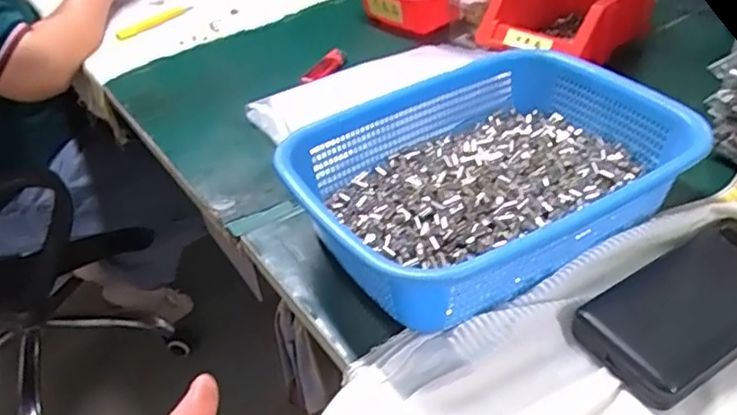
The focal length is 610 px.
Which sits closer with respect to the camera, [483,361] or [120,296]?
[483,361]

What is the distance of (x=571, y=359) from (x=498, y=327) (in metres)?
0.05

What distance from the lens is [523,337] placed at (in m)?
0.38

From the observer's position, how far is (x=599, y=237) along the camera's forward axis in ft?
1.38

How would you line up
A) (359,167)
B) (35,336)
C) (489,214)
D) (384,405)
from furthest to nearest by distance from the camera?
1. (35,336)
2. (359,167)
3. (489,214)
4. (384,405)

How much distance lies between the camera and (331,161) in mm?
490

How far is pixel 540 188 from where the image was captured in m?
0.46

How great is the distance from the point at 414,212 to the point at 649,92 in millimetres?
211

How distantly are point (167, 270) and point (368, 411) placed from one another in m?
1.08

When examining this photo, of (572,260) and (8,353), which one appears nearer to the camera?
(572,260)

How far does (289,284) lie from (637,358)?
0.784 feet

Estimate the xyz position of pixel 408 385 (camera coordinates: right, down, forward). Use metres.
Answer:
(0.024, 0.106, 0.362)

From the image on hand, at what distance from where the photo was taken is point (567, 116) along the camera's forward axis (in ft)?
1.79

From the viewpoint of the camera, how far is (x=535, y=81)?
0.56 meters

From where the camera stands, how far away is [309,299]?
1.424ft

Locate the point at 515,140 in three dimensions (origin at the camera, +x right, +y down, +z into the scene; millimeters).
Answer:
(123, -56, 508)

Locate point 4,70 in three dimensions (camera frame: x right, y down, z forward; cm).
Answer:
(-45.2, -17.1, 75.3)

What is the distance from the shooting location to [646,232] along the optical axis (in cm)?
42.2

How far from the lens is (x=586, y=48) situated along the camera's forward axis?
1.979ft

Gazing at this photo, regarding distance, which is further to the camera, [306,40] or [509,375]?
[306,40]

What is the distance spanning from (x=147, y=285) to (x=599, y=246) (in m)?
1.15

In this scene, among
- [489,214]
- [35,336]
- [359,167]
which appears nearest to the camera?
[489,214]

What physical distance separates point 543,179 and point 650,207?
0.08 metres
